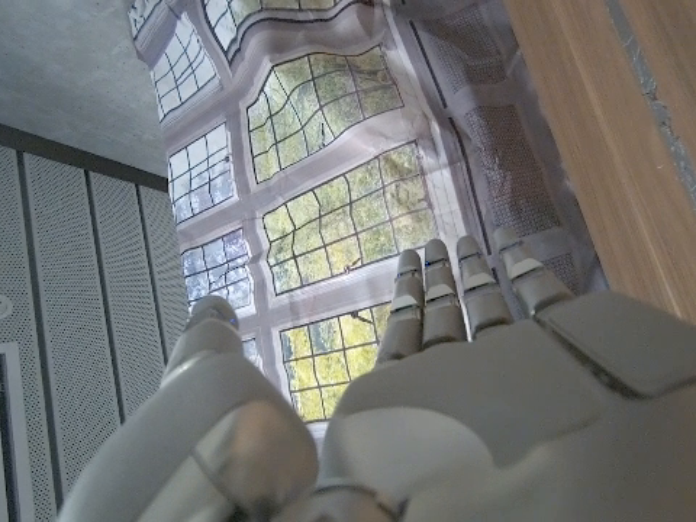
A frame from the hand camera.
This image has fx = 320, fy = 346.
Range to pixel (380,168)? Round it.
About 21 in.

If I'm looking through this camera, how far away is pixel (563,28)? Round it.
About 14 in.

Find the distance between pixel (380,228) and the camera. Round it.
About 21 in.

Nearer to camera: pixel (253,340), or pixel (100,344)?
Pixel (253,340).

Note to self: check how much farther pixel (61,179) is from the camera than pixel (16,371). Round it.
About 11 in.

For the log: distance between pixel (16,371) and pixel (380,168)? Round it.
About 50 in.

